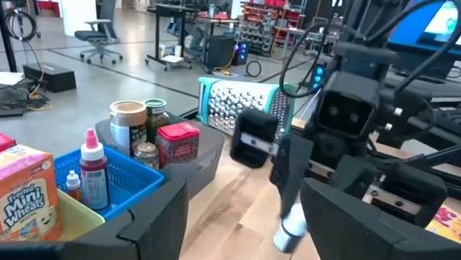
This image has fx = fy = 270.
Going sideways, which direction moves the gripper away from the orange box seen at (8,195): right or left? Right
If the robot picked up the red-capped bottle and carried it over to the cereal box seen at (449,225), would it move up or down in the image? Down
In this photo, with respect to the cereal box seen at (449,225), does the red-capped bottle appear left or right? Left
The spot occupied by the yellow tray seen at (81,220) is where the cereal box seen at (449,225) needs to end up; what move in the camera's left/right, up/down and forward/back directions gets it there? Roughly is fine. Left: 50cm, up: 3cm, back: 8cm
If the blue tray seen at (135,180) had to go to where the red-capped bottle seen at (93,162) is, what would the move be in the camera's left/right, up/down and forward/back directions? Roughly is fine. Left: 4cm, up: 3cm, back: 6cm
